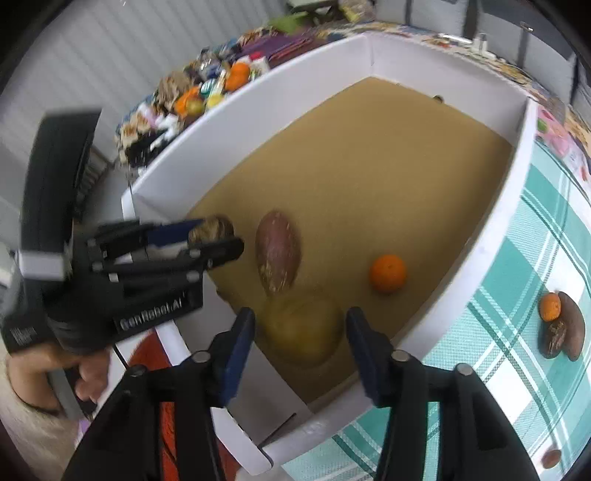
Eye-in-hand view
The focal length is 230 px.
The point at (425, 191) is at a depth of twenty-two centimetres.
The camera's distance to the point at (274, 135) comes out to thirty-one centimetres.
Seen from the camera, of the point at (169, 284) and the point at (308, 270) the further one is the point at (308, 270).
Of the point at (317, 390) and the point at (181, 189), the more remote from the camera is the point at (181, 189).
